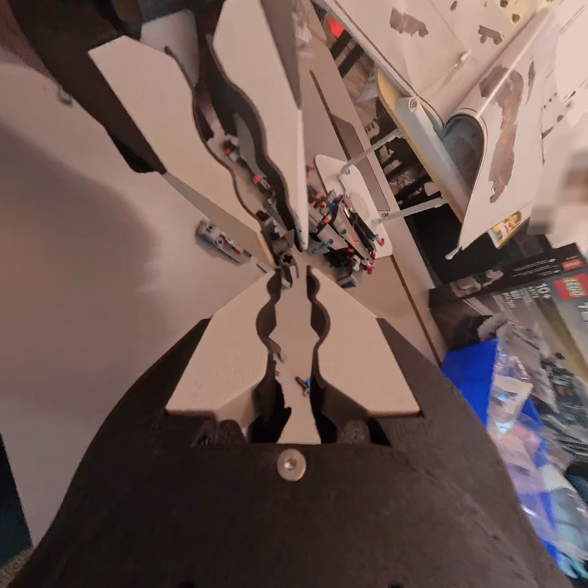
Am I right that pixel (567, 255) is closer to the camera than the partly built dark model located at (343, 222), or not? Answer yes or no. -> No
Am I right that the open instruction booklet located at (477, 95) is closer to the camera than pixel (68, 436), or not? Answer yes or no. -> No
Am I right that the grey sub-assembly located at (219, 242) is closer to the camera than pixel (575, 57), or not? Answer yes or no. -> Yes
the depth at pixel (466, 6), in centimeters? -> Around 31 centimeters
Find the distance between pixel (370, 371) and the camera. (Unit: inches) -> Around 3 inches
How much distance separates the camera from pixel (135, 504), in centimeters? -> Around 4 centimeters
